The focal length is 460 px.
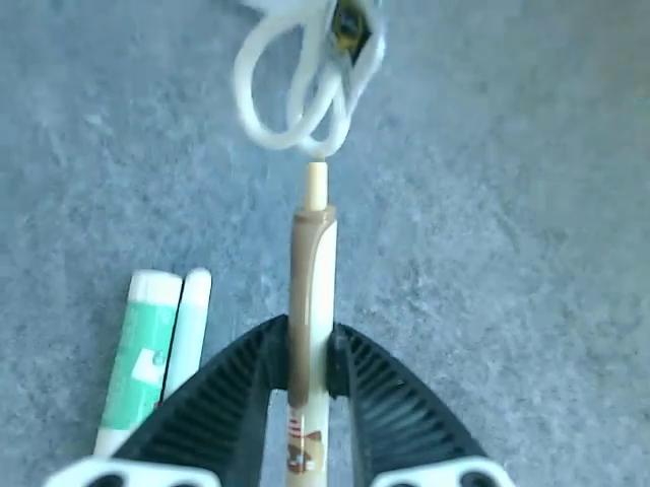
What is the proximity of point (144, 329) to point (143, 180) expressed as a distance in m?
0.070

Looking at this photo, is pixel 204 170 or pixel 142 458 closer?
pixel 142 458

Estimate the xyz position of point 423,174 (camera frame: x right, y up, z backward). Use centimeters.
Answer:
(4.4, 3.6, -23.6)

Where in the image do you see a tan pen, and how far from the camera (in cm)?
[307, 275], 12.0 cm

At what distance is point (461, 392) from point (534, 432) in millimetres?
41

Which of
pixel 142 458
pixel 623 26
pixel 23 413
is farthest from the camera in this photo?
pixel 623 26

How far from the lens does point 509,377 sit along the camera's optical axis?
22.2 cm

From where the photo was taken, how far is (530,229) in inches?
9.50

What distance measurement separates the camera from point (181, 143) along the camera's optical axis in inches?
8.41

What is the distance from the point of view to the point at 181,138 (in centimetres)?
21.4

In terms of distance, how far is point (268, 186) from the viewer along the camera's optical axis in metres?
0.218

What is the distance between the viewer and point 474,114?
0.818 ft

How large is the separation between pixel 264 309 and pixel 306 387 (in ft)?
0.292

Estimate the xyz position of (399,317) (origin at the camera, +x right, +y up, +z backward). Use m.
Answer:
(0.030, -0.035, -0.217)

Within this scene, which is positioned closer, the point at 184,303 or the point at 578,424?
the point at 184,303

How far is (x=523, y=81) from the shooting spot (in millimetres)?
260

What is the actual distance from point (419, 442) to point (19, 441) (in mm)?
170

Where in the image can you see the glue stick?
(137, 355)

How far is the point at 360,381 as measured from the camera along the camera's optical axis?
0.103 m
